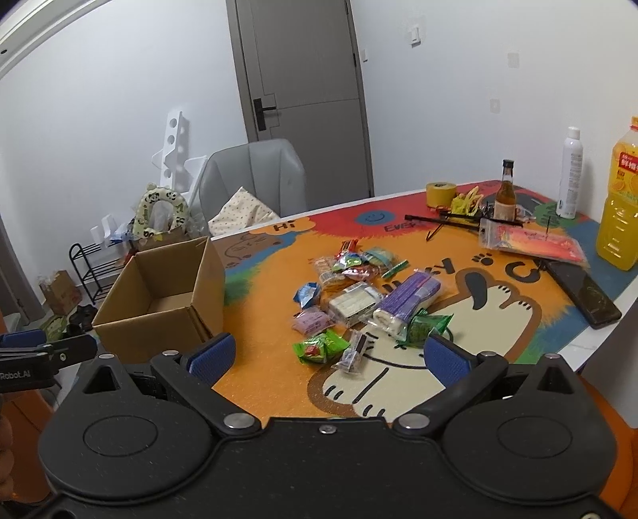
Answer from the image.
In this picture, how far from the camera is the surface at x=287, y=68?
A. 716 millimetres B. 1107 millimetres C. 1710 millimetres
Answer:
C
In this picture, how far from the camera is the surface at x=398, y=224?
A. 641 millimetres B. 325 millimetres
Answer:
A
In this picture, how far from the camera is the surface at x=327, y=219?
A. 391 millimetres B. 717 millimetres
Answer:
B
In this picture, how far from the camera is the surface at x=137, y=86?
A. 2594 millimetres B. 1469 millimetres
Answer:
B
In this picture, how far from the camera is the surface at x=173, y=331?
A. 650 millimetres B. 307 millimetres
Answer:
B
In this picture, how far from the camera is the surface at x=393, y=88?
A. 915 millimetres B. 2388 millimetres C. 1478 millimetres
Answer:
C
